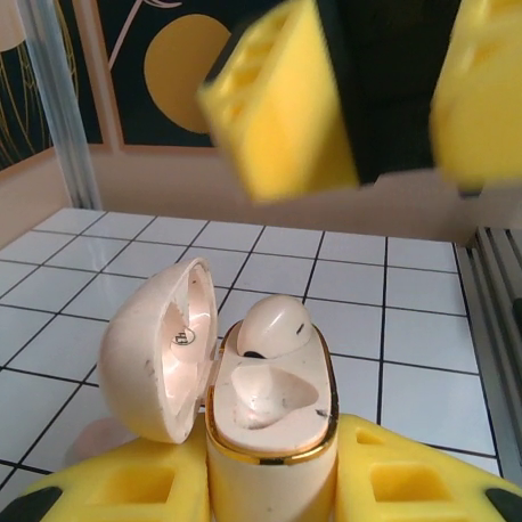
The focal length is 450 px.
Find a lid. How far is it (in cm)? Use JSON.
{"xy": [158, 342], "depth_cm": 6.8}
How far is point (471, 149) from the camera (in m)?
0.073
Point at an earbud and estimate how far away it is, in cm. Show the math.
Pixel: (276, 327)
Edge pixels: (241, 327), (311, 327)
Span in the image = 311 − 241 = 70 px
True span ≈ 1.5 cm
Distance = focal length × true span ÷ span in the image = 450 × 1.5 ÷ 70 = 9.6 cm
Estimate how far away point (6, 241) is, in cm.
73.0
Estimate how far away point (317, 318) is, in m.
0.547
